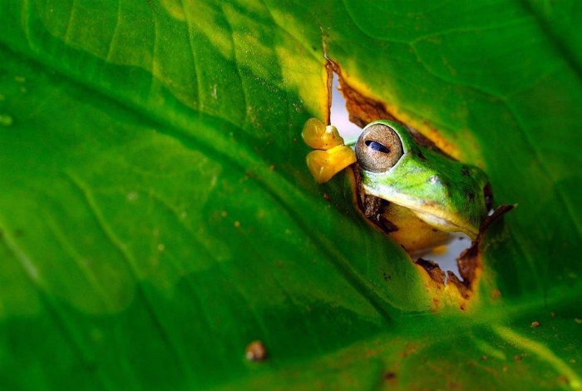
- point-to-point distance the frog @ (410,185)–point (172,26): 38 millimeters
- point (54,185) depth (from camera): 82 millimeters
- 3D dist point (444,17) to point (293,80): 26 millimeters
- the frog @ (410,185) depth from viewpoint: 112 millimeters
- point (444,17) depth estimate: 115 millimeters
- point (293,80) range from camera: 105 millimeters
